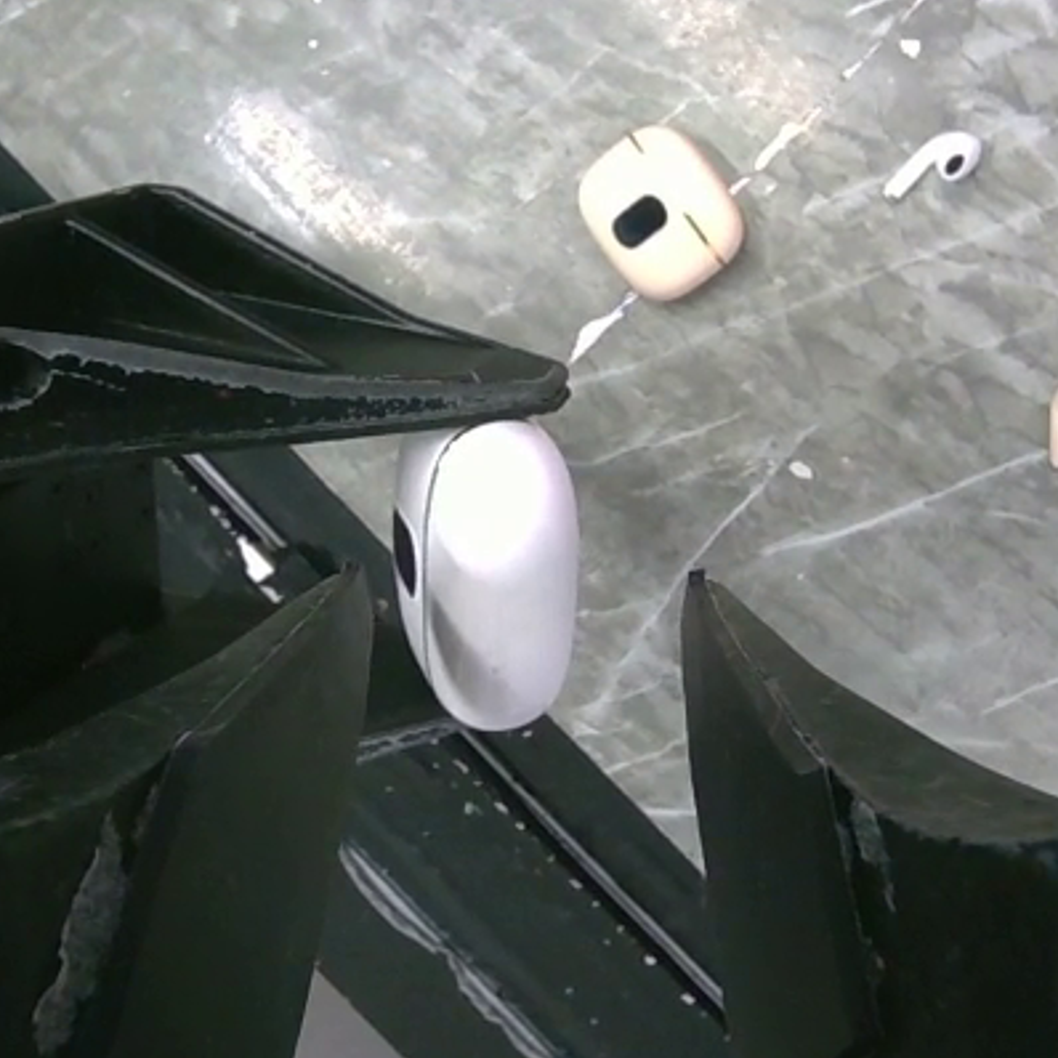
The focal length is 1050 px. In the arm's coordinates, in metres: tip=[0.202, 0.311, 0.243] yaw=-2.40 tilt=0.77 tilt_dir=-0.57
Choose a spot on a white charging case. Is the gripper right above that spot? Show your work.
White charging case: pixel (487, 509)
Spot straight below the gripper: (546, 575)
Error right in the picture ≈ -0.008 m
Error up in the picture ≈ 0.011 m
Picture right, in the arm's axes = (cos(yaw), sin(yaw)) = (cos(-2.40), sin(-2.40)) = (-0.737, -0.675)
Picture up, in the arm's axes = (-sin(yaw), cos(yaw)) = (0.675, -0.737)
Move = error right · picture right + error up · picture up = -0.008 · (-0.737, -0.675) + 0.011 · (0.675, -0.737) = (0.013, -0.003) m
Target = tip + move = (0.202, 0.311) + (0.013, -0.003) = (0.215, 0.308) m
Distance to move = √(0.013² + (-0.003)²) = 0.013 m
Lined up (within 0.02 m)? 0.013 < 0.02, so yes
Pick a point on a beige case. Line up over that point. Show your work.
Beige case: pixel (657, 208)
Spot straight below the gripper: (546, 575)
Error right in the picture ≈ -0.012 m, after correcting for the viewing angle (in raw pixels, the point is right of the landing spot)
Error up in the picture ≈ 0.075 m
Picture right, in the arm's axes = (cos(yaw), sin(yaw)) = (cos(-2.40), sin(-2.40)) = (-0.737, -0.675)
Picture up, in the arm's axes = (-sin(yaw), cos(yaw)) = (0.675, -0.737)
Move = error right · picture right + error up · picture up = -0.012 · (-0.737, -0.675) + 0.075 · (0.675, -0.737) = (0.059, -0.047) m
Target = tip + move = (0.202, 0.311) + (0.059, -0.047) = (0.261, 0.264) m
Distance to move = √(0.059² + (-0.047)²) = 0.075 m
Already lined up (within 0.02 m)? 0.075 ≥ 0.02, so no
